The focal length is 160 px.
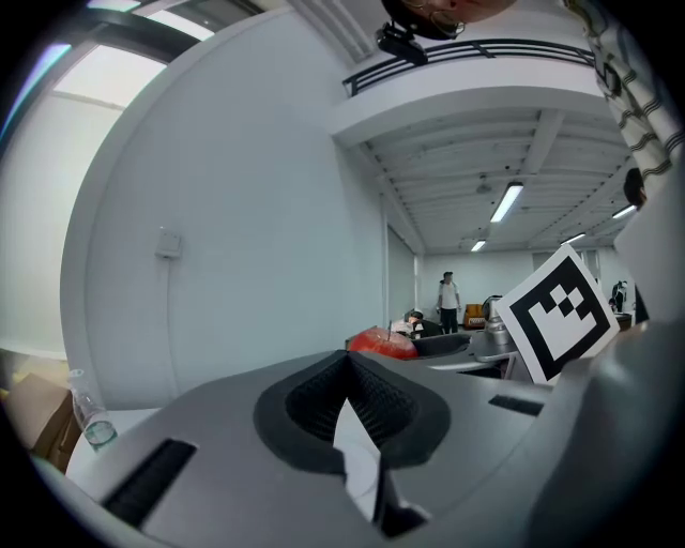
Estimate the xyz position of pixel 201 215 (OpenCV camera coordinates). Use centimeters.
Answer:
(-50.9, -20.7, 45.1)

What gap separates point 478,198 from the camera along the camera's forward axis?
2.070 metres

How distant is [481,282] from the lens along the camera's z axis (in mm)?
4553

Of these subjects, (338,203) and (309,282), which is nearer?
(309,282)

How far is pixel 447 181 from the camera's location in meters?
1.848

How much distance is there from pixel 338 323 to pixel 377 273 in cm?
86.0

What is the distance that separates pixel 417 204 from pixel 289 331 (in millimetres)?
2841

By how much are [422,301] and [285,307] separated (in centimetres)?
557.8

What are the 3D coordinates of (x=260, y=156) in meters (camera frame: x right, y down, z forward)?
(-0.400, -0.560, 0.627)

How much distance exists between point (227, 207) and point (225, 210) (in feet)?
0.055

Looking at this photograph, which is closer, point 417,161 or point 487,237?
point 417,161

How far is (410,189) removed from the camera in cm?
218.1

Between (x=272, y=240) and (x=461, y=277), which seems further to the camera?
(x=461, y=277)

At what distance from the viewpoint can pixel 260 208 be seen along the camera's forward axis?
0.653 meters

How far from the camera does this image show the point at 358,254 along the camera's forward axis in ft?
4.645

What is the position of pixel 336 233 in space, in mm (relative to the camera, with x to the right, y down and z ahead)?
(-54, -286, 1151)

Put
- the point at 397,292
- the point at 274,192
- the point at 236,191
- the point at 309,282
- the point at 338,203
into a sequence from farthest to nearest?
the point at 397,292 → the point at 338,203 → the point at 309,282 → the point at 274,192 → the point at 236,191

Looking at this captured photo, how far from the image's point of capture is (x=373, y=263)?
1.694 metres

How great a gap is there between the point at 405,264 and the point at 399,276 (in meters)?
0.643

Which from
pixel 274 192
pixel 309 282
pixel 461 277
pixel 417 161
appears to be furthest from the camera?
pixel 461 277

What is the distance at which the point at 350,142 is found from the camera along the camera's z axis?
1.175 meters

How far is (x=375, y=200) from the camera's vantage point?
183.3cm

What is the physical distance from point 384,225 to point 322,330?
1.573 m
